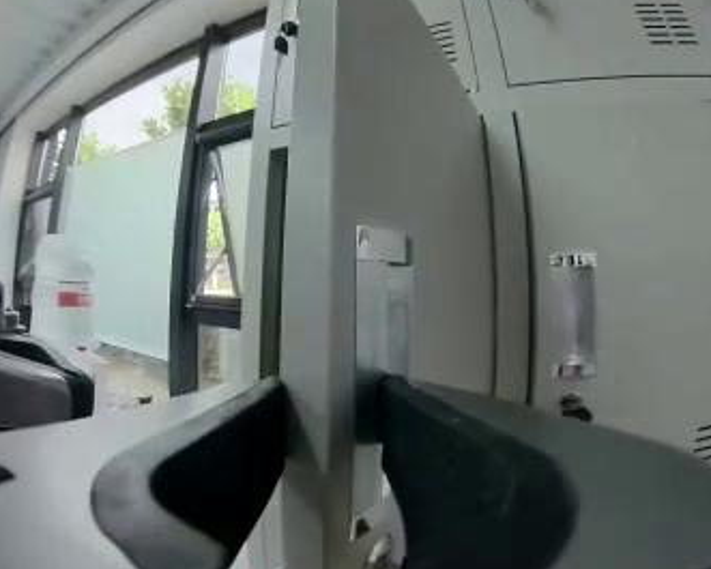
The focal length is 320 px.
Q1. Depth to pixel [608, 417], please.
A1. 25.3 cm.

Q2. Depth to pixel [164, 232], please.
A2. 152.5 cm.

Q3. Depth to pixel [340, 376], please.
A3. 9.9 cm.

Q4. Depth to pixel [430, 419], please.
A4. 7.9 cm.

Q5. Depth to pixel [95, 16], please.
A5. 123.3 cm.

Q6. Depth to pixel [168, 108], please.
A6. 154.7 cm.

